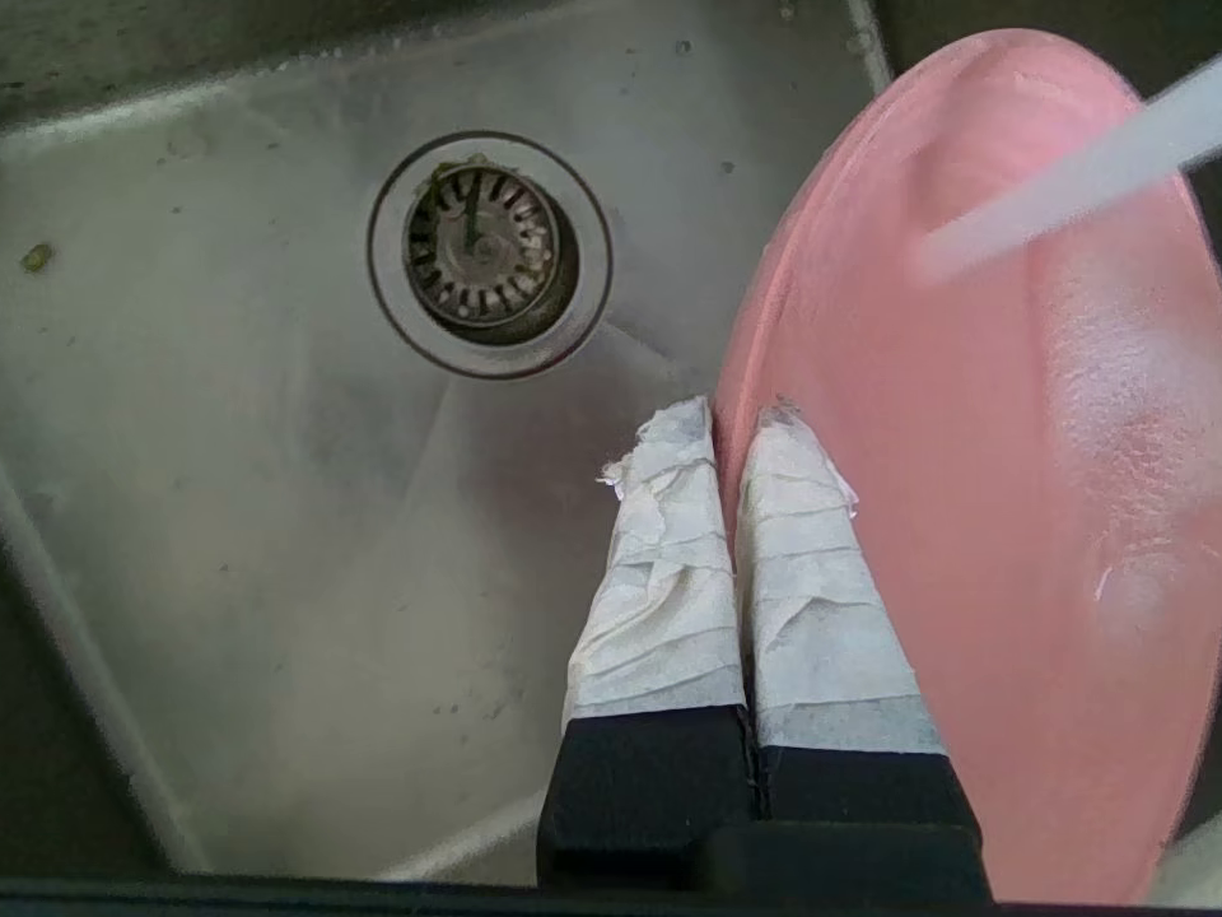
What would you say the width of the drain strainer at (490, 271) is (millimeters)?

Around 117 mm

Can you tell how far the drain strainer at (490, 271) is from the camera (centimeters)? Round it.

Around 41 cm

